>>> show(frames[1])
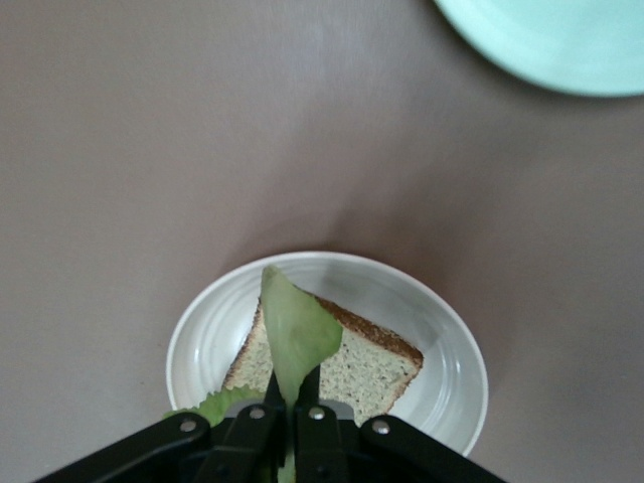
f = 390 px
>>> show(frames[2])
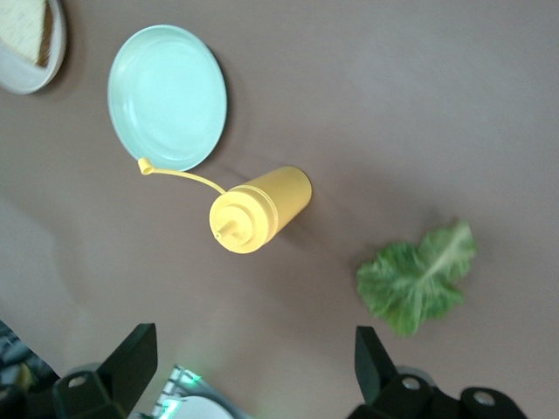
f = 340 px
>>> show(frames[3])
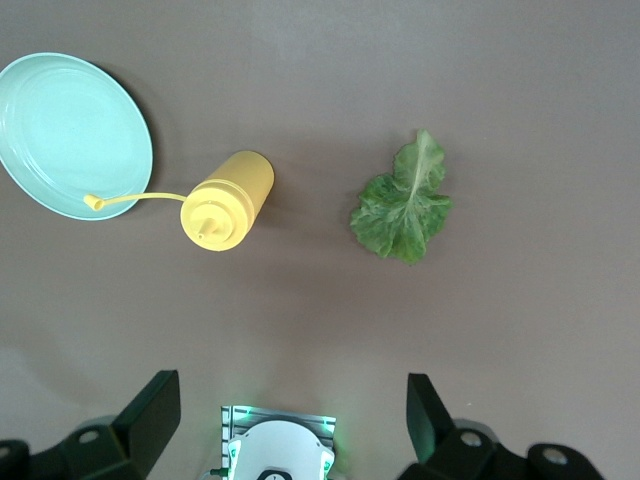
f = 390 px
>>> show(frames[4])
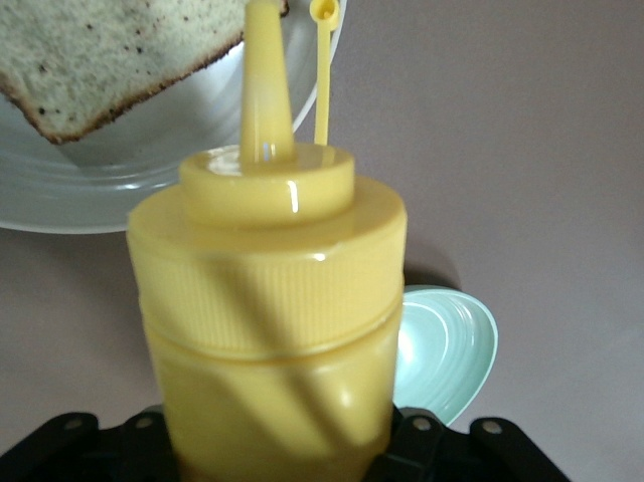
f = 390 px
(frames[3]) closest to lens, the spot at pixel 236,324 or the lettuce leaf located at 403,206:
The lettuce leaf located at 403,206
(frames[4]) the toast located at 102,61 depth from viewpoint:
14 centimetres
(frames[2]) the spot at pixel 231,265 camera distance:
53 centimetres
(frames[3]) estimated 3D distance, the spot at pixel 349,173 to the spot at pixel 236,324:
29 centimetres
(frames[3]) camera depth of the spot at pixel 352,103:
45 centimetres
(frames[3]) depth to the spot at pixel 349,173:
49 centimetres
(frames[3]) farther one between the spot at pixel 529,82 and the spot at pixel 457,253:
The spot at pixel 457,253
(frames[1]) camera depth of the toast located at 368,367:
24 centimetres
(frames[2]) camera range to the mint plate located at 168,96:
49 centimetres
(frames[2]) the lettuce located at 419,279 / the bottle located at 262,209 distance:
24 centimetres
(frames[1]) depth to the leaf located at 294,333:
13 centimetres
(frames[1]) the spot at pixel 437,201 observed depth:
22 centimetres
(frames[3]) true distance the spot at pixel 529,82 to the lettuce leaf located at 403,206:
20 centimetres
